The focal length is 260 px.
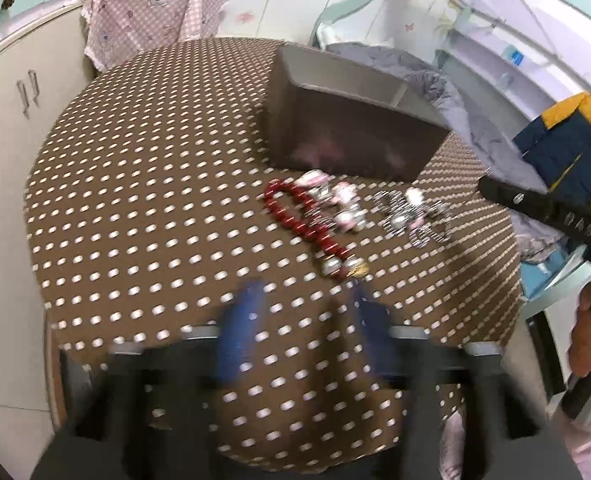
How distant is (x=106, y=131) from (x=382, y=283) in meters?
0.237

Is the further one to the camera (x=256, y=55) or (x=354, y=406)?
(x=256, y=55)

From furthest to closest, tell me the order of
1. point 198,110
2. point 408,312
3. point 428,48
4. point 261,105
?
point 428,48, point 261,105, point 198,110, point 408,312

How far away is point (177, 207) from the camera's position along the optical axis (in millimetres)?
141

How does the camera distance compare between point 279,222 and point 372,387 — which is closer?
point 372,387

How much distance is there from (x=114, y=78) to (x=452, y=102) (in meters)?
1.139

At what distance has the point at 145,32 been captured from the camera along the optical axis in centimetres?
62.1

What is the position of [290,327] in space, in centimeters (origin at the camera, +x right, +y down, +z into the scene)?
(-0.3, 4.3, 12.3)

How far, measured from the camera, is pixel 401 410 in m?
0.109

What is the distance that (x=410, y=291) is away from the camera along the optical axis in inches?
6.08

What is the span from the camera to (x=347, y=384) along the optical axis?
113mm

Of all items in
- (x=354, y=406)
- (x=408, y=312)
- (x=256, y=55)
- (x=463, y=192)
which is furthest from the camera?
(x=256, y=55)

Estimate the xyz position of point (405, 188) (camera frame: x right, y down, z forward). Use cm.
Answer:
(9.9, -4.5, 21.5)

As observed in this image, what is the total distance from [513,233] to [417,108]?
0.211 meters

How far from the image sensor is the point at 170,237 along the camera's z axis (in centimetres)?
13.0

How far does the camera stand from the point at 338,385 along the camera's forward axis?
0.112 metres

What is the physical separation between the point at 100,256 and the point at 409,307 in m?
0.182

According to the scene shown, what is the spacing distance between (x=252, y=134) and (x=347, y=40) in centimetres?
179.1

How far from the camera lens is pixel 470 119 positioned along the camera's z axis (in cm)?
103.4

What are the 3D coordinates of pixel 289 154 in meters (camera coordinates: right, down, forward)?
(-0.004, -0.059, 0.172)

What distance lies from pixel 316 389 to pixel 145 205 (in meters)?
0.136

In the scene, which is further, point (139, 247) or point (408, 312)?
point (408, 312)

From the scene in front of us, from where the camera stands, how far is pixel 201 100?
20.6 centimetres
